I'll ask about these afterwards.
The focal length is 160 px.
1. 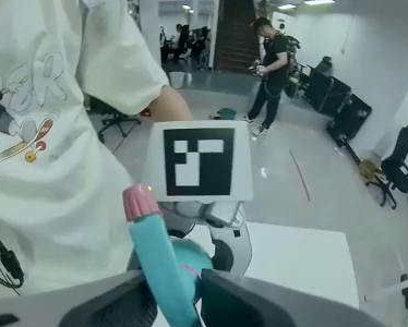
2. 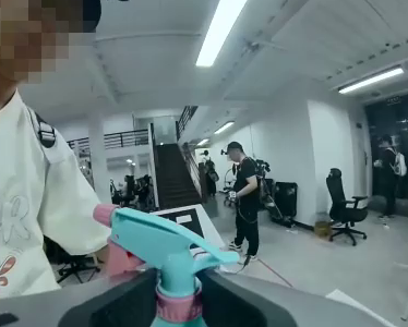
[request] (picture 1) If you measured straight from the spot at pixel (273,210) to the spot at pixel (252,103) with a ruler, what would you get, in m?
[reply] about 2.13 m
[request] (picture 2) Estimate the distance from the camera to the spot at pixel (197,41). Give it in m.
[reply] about 1.93 m
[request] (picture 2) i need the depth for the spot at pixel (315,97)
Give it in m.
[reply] about 2.92 m
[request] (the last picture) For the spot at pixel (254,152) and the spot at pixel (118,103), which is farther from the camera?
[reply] the spot at pixel (254,152)
